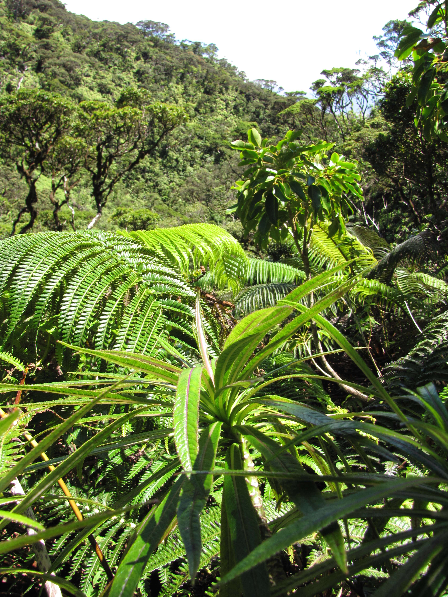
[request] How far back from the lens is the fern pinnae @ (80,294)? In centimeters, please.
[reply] About 159.9 centimeters
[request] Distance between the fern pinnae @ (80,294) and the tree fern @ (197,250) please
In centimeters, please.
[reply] About 85.7 centimeters
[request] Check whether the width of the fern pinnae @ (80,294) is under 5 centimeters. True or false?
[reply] False
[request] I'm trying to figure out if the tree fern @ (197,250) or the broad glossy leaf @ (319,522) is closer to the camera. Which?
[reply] The broad glossy leaf
